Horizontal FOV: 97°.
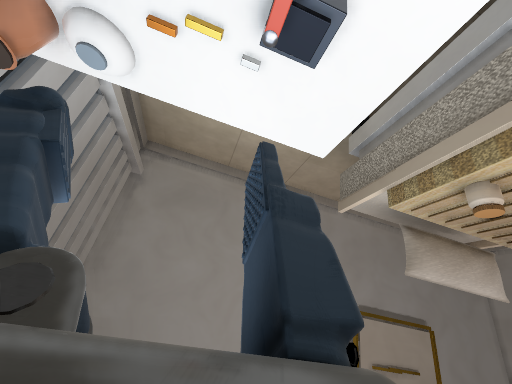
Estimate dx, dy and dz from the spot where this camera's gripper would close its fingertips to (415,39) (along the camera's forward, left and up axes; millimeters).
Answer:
(244, -276, 242)

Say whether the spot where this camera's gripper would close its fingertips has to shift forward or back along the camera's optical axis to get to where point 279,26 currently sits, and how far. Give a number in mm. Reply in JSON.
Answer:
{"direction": "forward", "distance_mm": 176}

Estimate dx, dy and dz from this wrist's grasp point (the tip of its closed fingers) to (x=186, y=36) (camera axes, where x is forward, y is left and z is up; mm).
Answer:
(310, 136, 293)

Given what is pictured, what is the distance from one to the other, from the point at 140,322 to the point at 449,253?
1.83 meters

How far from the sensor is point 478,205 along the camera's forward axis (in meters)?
0.64

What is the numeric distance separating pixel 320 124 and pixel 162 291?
1652 millimetres

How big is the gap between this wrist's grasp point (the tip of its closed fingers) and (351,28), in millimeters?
398

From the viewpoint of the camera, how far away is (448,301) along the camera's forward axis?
94.20 inches

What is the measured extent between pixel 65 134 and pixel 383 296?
8.791 feet

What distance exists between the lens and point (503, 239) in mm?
921

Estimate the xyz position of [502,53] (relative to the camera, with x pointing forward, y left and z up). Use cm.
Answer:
(64.1, -69.6, 39.1)

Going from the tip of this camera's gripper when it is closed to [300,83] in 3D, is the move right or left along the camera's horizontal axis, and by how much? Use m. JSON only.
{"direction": "right", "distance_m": 0.101}

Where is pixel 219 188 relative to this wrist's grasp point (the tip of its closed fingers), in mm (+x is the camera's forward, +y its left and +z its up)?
(1991, 340, 15)

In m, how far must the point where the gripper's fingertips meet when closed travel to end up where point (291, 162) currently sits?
1.88

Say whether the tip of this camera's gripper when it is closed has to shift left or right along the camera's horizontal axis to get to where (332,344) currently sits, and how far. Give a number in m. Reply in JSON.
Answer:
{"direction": "right", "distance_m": 0.018}

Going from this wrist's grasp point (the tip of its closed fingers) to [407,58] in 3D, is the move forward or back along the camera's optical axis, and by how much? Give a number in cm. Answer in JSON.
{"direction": "forward", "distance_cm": 27.2}

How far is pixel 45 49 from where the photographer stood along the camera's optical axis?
1.776 ft

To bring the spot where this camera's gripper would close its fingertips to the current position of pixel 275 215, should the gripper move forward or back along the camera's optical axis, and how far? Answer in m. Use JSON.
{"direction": "back", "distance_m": 0.068}

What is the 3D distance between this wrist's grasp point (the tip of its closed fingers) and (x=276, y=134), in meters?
0.54

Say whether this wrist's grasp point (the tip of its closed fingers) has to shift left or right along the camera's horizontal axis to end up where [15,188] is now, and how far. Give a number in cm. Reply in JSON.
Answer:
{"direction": "left", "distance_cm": 5.5}
